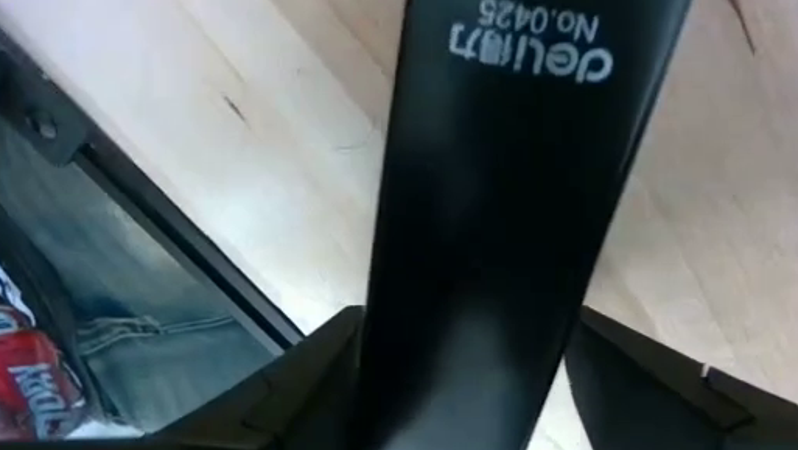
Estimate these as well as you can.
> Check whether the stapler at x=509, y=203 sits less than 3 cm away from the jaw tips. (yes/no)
No.
